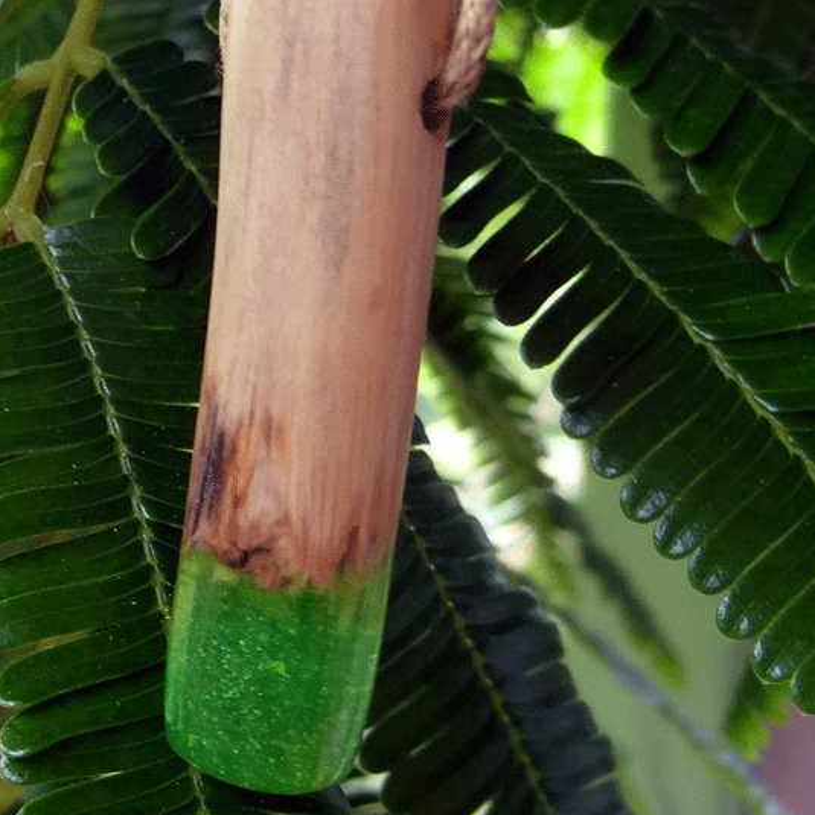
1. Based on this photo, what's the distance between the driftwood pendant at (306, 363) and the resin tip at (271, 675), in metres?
Around 0.017m.
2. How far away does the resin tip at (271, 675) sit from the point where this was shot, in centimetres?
Maybe 9.1cm.
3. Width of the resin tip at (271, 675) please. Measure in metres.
0.012m or so.
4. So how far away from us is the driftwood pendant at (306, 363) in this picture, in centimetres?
Roughly 9.0cm.
